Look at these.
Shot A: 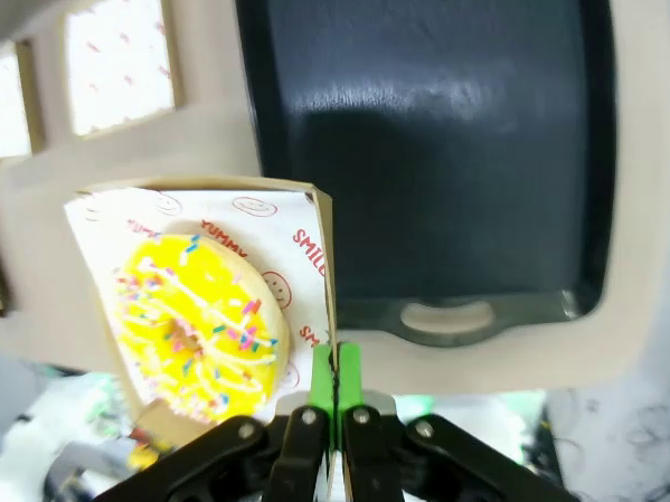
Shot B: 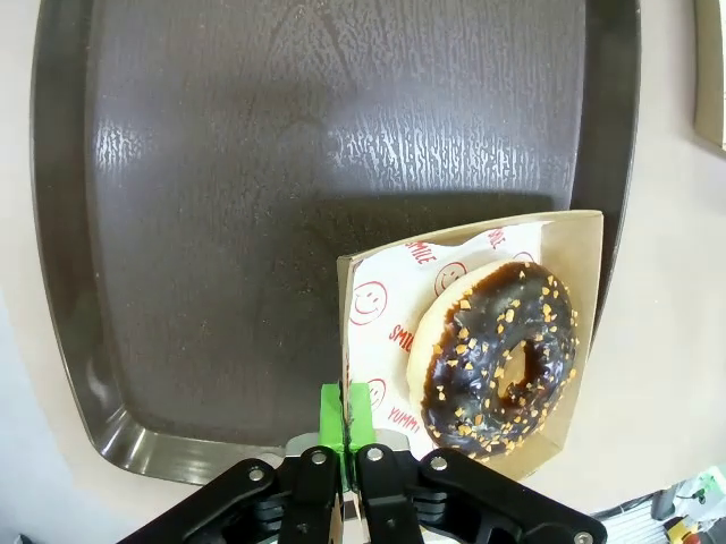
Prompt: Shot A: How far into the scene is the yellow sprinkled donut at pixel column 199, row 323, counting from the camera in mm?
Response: Around 148 mm.

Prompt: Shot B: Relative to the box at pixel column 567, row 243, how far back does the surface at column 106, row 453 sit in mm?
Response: Around 32 mm.

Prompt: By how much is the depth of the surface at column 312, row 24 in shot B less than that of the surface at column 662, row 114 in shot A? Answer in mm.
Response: 98 mm.

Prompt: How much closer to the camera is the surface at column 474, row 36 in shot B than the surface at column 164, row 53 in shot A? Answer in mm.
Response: 145 mm.

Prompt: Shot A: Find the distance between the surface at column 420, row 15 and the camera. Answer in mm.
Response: Around 267 mm.

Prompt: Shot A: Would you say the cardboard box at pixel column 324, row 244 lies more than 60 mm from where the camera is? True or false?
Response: True.

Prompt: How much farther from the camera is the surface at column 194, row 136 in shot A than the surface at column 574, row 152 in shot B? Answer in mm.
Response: 157 mm.

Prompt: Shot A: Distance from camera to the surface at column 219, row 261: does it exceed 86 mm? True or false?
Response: True.

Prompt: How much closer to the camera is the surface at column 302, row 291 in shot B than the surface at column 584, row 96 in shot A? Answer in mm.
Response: 63 mm.

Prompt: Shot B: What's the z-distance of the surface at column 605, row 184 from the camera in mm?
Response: Around 177 mm.

